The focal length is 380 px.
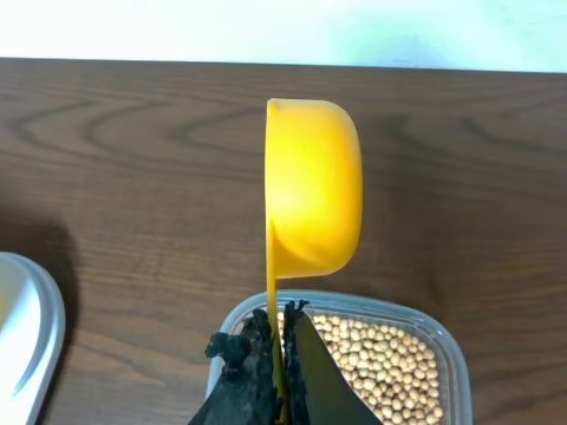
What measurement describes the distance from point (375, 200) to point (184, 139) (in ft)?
0.681

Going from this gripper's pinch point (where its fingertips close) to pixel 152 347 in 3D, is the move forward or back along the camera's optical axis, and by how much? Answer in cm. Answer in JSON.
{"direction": "forward", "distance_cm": 22.8}

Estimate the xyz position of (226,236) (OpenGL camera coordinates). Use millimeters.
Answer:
(-54, -23, -360)

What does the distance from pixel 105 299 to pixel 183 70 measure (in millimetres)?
273

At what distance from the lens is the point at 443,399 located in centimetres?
24.5

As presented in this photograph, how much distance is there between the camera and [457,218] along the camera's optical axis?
35.8cm

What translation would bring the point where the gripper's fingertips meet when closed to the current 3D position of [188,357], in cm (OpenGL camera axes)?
(-7.6, -8.7, -22.3)

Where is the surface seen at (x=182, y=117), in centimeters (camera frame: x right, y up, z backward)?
(-11.2, 10.5, -42.0)

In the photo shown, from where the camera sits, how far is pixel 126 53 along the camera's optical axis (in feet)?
1.480

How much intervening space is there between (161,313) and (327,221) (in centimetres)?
27.6

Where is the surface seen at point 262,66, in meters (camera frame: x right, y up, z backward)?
(-0.024, 0.170, -0.444)

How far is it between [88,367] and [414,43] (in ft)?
1.441

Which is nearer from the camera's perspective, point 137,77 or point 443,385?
point 443,385

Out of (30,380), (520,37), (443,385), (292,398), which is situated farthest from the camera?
(520,37)

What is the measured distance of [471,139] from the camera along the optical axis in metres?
0.392

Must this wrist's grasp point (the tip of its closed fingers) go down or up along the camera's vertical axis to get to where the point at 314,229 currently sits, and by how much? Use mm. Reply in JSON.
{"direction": "up", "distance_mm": 30}

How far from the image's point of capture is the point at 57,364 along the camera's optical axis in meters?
0.320

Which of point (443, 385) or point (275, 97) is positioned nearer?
point (443, 385)

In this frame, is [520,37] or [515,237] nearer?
[515,237]

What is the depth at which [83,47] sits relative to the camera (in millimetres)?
450

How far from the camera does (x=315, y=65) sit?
1.448 feet

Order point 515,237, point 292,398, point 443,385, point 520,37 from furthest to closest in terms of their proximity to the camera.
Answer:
point 520,37, point 515,237, point 443,385, point 292,398

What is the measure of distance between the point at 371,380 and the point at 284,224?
20.2 cm

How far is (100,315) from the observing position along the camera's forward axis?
0.335 metres

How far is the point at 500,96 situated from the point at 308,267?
0.406 metres

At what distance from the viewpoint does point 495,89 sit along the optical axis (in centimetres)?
41.8

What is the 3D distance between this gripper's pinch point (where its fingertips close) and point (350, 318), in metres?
0.185
